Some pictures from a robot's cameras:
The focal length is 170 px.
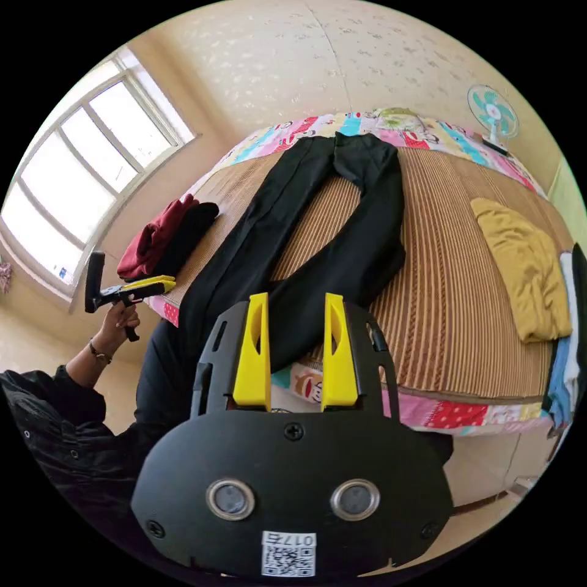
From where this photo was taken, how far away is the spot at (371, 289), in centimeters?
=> Its depth is about 23.9 centimetres.
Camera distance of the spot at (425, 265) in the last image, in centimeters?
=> It's 23.4 centimetres away.
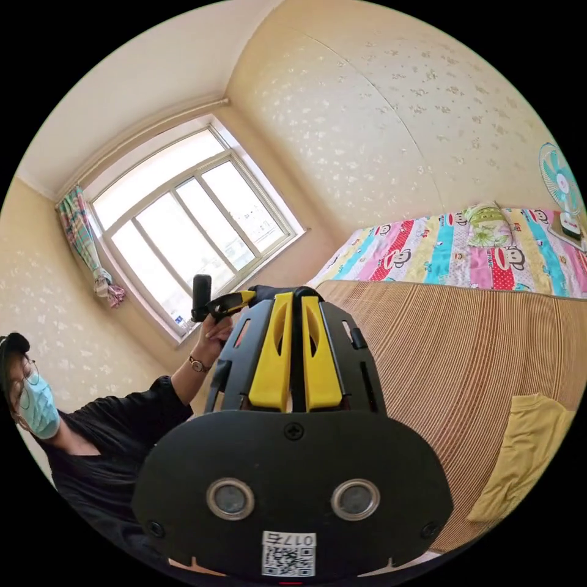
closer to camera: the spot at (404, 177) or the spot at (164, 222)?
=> Going with the spot at (404, 177).
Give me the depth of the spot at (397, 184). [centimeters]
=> Looks like 106.1 centimetres.
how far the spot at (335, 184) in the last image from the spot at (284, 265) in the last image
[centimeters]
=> 104.0 centimetres
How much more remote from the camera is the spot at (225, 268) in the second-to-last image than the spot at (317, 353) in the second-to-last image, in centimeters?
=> About 13.4 centimetres further away.
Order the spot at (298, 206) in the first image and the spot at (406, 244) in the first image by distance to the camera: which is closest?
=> The spot at (406, 244) in the first image, by the look of it.
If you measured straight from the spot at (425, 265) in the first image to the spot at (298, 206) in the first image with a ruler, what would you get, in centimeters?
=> I'd say 31.4 centimetres.
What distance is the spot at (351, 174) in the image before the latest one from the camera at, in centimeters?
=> Its depth is about 39.4 centimetres.
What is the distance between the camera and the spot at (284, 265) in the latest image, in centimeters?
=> 189.6 centimetres, roughly.
